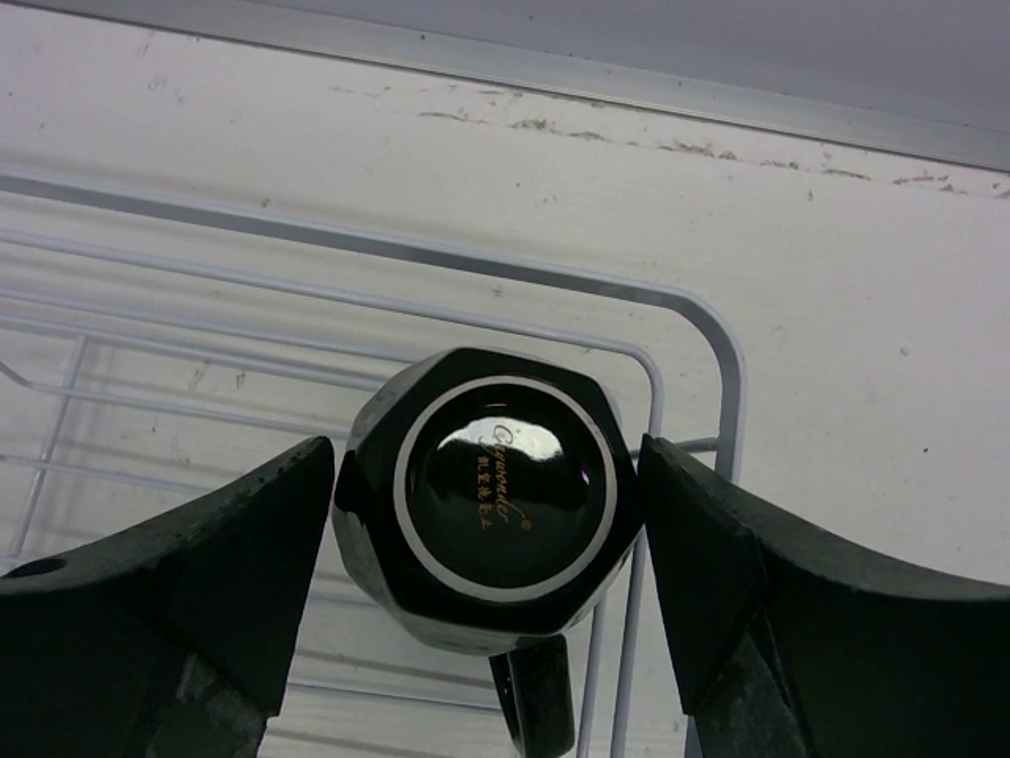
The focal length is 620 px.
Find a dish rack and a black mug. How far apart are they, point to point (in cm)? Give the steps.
Dish rack: at (57, 190), depth ~ 14.7 cm
Black mug: at (490, 517), depth ~ 12.4 cm
Difference in the image plane ~ 12.9 cm
Depth difference = 14.7 - 12.4 = 2.3 cm
Total distance = sqrt(difference in the image plane**2 + depth difference**2) = sqrt(12.9**2 + 2.3**2) = 13.1 cm
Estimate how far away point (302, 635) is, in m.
0.230
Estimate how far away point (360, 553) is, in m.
0.131
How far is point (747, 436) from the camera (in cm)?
25.8
